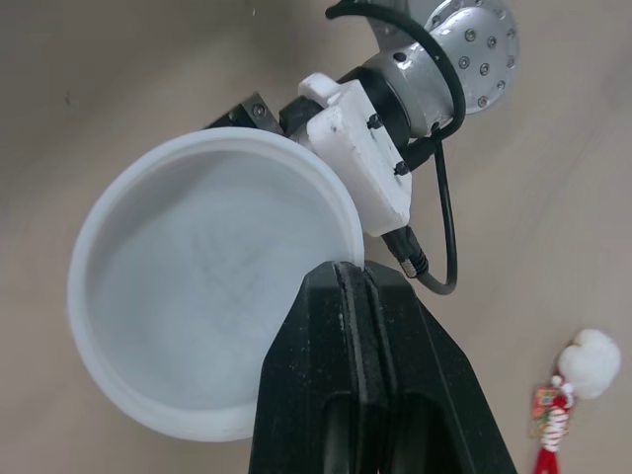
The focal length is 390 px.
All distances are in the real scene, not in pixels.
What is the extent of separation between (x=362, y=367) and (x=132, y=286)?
0.216 ft

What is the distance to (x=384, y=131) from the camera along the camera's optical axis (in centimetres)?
14.6

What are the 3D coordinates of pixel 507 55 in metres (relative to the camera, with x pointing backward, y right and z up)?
(-0.194, 0.095, 0.091)

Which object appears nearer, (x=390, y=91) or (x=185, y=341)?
(x=185, y=341)

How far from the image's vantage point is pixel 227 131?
0.293ft

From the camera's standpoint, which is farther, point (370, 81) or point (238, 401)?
point (370, 81)

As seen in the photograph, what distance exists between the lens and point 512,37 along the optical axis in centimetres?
19.4

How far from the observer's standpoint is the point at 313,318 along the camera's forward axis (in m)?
0.068

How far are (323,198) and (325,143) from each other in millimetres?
23

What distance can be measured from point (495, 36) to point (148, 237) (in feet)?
0.606

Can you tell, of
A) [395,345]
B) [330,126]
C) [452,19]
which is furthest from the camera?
[452,19]

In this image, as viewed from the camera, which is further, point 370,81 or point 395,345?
point 370,81

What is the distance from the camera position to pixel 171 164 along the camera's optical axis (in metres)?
0.090

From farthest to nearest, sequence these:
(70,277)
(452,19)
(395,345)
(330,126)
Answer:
1. (452,19)
2. (330,126)
3. (70,277)
4. (395,345)

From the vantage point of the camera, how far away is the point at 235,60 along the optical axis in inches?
9.10

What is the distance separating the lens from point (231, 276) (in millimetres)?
112

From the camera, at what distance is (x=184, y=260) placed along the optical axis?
10.7 centimetres

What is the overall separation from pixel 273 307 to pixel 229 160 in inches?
1.73

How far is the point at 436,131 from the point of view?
19.8 centimetres

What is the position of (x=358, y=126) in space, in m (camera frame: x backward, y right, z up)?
(-0.125, 0.013, 0.035)

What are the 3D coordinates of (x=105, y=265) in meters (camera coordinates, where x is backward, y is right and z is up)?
(-0.091, -0.050, -0.007)

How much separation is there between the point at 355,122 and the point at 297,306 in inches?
2.80

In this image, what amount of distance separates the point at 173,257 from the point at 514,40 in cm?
19.5
